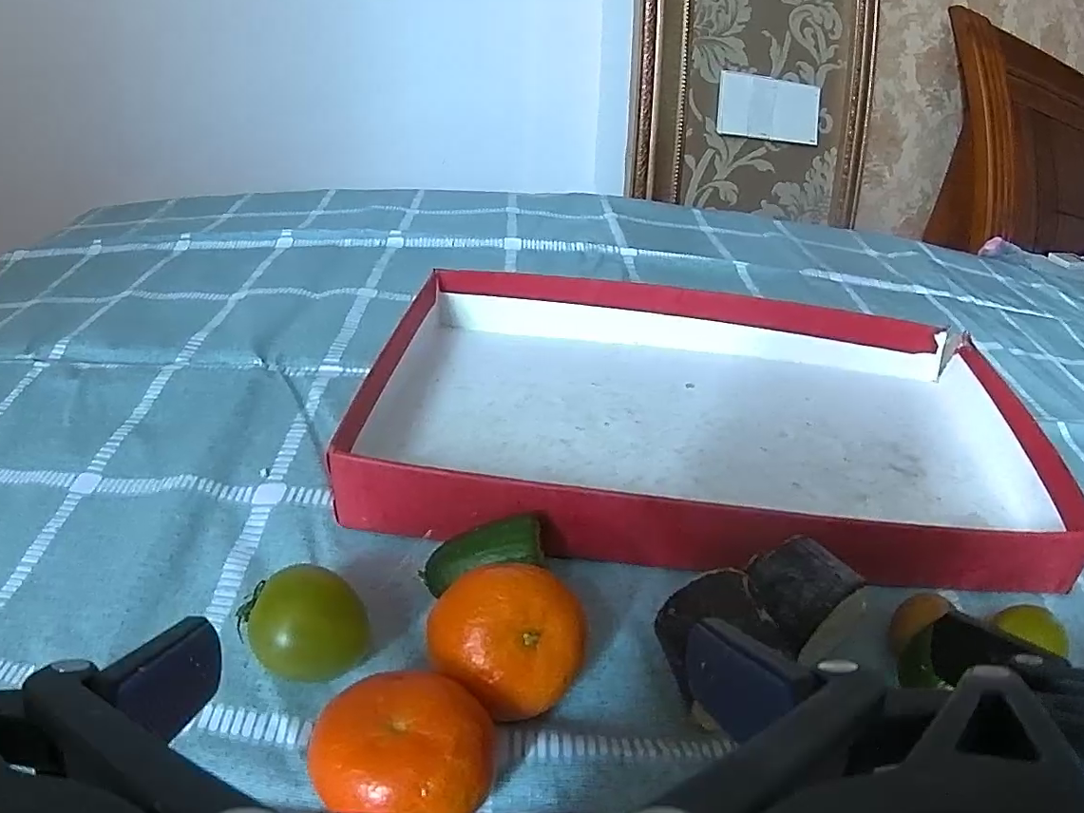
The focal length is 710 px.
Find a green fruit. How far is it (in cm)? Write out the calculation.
Position in the image: (308, 619)
Edges: (273, 575), (339, 674)
Apparent size = sqrt((339 - 273)**2 + (674 - 575)**2) = 119 px
Actual size ~ 3.3 cm
Depth = focal length * actual size / apparent size = 710 * 3.3 / 119 = 19.7 cm
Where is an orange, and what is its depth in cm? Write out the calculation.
Position in the image: (508, 628)
Edges: (451, 585), (569, 684)
Apparent size = sqrt((569 - 451)**2 + (684 - 585)**2) = 154 px
Actual size ~ 4.0 cm
Depth = focal length * actual size / apparent size = 710 * 4.0 / 154 = 18.4 cm
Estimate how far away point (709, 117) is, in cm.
80.8
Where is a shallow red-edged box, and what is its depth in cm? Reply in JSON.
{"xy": [666, 426], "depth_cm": 31.0}
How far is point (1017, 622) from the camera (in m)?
0.170
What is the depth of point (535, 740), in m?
0.180
